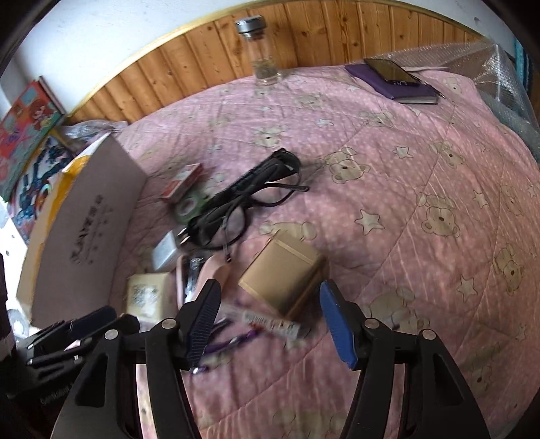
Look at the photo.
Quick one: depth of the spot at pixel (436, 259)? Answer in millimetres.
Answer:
Approx. 150 mm
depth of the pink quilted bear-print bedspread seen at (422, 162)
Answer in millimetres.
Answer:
Approx. 206 mm
